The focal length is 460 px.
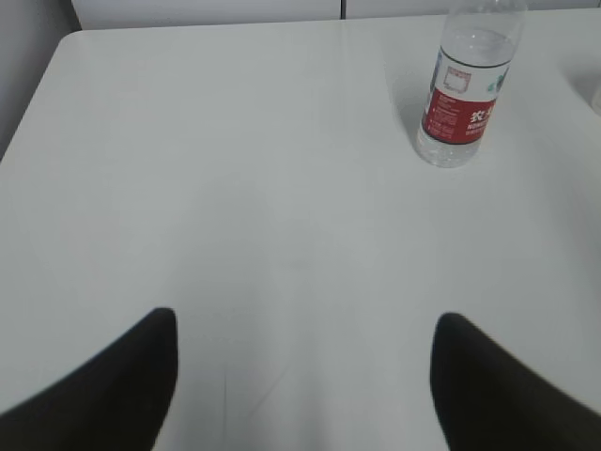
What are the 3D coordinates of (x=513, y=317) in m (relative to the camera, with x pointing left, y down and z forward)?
(-0.169, 0.085, 0.370)

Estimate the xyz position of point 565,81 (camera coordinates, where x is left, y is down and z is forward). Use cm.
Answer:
(-32.7, -15.8, 57.4)

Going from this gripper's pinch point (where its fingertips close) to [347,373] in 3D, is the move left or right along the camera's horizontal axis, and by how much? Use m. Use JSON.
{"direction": "right", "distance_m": 0.033}

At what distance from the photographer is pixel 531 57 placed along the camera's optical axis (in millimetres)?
607

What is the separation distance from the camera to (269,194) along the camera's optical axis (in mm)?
461

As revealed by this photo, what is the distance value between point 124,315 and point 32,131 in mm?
282

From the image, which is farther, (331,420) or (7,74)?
(7,74)

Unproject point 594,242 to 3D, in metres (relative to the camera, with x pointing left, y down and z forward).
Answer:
(-0.263, 0.029, 0.416)

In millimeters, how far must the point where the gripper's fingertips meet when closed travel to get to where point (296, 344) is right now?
250

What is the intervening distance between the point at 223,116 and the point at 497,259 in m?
0.334

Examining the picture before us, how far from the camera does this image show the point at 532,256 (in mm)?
408

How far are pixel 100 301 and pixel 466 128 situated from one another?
1.186 feet

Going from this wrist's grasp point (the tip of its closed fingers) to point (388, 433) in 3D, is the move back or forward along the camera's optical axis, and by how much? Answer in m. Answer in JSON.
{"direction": "forward", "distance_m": 0.196}

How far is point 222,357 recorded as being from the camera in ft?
1.161

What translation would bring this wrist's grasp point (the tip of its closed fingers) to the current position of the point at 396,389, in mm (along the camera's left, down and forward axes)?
(-67, 98, 215)

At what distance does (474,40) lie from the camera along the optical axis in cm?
38.6

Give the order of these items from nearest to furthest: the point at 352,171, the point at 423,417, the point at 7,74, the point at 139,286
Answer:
the point at 423,417 < the point at 139,286 < the point at 352,171 < the point at 7,74

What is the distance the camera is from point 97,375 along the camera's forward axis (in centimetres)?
8.5

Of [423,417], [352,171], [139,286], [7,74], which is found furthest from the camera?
[7,74]

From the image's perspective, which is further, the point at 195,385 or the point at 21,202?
the point at 21,202

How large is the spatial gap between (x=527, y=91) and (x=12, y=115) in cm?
64.4

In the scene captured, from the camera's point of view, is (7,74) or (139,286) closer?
(139,286)

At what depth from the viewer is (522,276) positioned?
0.395 m

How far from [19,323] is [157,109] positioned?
0.281 m

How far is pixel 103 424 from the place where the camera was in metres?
0.079

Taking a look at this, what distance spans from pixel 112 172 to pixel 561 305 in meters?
0.436

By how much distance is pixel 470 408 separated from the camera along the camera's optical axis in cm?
9.7
